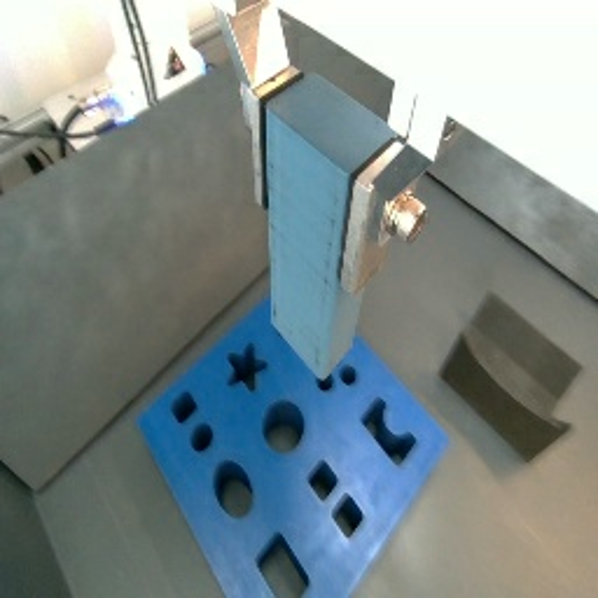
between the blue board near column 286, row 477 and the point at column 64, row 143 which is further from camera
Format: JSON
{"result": "point at column 64, row 143"}
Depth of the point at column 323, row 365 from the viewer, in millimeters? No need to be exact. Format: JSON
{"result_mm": 177}
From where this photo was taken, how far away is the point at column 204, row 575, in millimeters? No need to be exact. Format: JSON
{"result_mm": 351}
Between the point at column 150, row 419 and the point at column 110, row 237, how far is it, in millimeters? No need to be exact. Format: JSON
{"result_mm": 158}
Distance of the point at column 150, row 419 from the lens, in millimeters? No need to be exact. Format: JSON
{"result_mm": 370}
